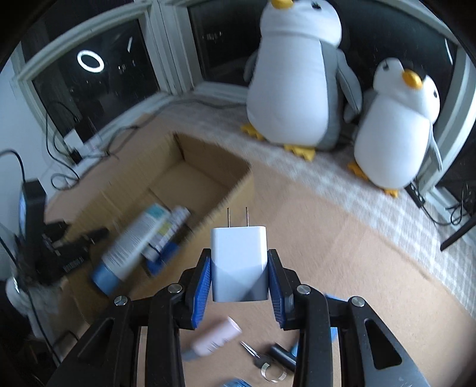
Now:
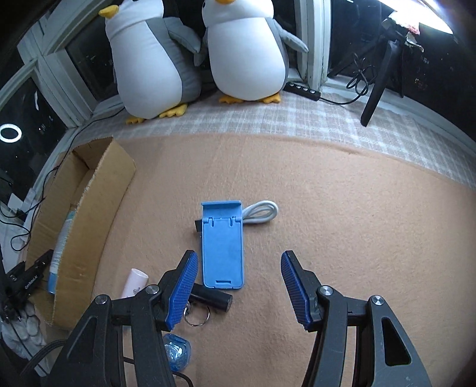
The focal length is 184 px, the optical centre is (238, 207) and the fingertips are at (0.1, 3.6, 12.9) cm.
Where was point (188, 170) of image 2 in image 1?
[311, 239]
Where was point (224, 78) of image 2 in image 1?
[367, 153]
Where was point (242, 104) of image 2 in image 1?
[366, 183]
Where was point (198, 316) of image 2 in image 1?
[273, 373]
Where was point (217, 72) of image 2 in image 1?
[364, 143]
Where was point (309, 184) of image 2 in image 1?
[392, 297]
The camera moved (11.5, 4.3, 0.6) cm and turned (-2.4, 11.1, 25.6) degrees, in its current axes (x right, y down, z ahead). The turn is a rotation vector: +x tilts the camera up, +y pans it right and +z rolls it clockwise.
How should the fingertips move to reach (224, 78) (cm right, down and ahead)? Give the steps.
Same point in image 1: (367, 153)
Lens distortion: too large to triangulate
Depth ≈ 22.9 cm
Right of the camera ≈ -2.1 cm
Down from the camera ≈ -19.5 cm
Offset = (right, down, depth) − fingertips = (-2.1, -19.5, 22.9) − (0.1, 3.6, 12.9) = (-2.2, -23.1, 10.0) cm
Between the fingers? no
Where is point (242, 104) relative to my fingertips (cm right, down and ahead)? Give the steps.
Same point in image 1: (366, 183)
Lens distortion: too large to triangulate
Depth ≈ 27.2 cm
Right of the camera ≈ 0.5 cm
Down from the camera ≈ -17.0 cm
Offset = (right, down, depth) − fingertips = (0.5, -17.0, 27.2) − (0.1, 3.6, 12.9) = (0.4, -20.6, 14.3) cm
Between the fingers? no
